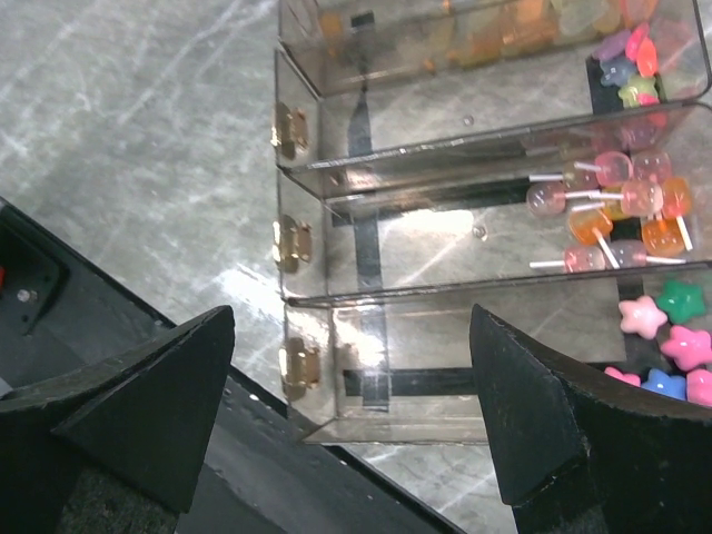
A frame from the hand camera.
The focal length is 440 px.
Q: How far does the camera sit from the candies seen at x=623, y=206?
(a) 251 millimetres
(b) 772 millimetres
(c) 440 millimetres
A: a
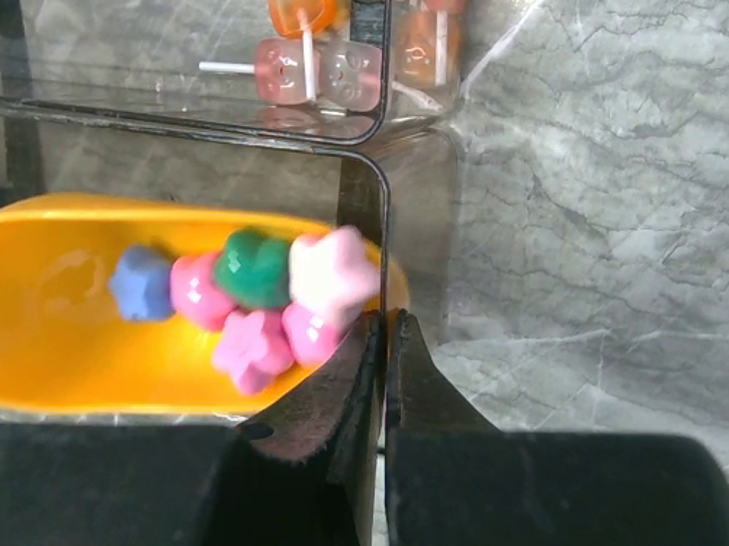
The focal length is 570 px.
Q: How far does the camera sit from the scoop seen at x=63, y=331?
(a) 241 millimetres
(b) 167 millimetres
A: b
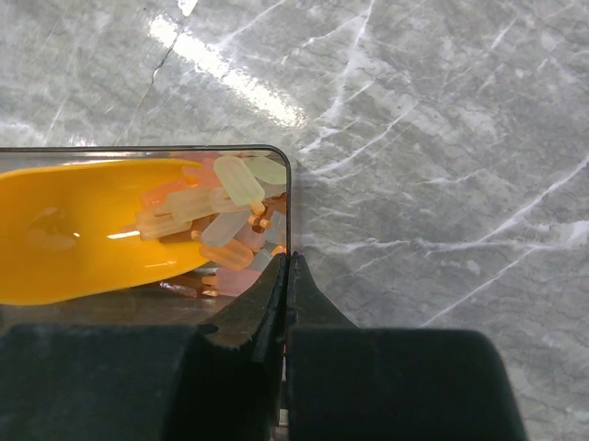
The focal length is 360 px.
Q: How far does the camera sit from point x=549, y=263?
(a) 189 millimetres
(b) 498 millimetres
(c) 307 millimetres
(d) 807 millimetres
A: a
